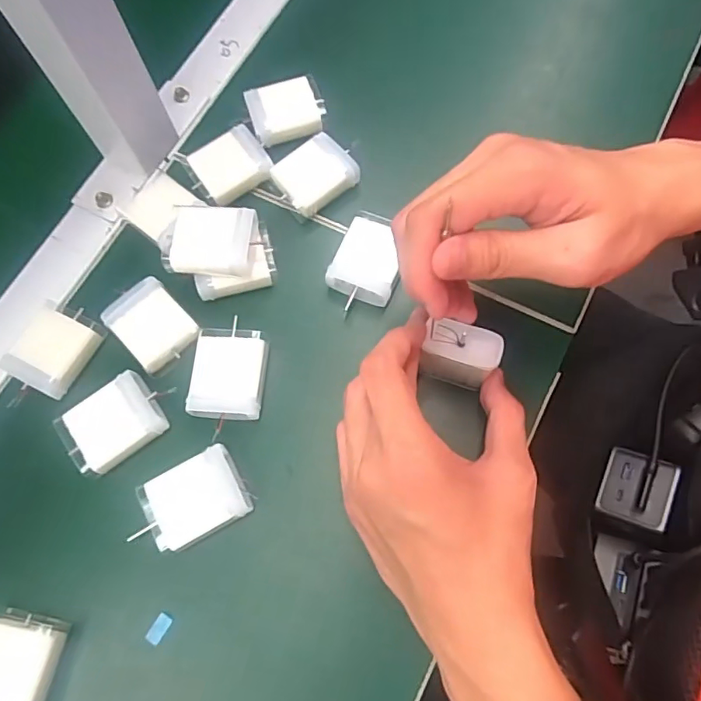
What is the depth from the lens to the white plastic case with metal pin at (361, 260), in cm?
33.9
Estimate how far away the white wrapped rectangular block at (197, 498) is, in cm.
29.6
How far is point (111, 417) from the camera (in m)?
0.305
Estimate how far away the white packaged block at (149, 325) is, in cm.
32.9
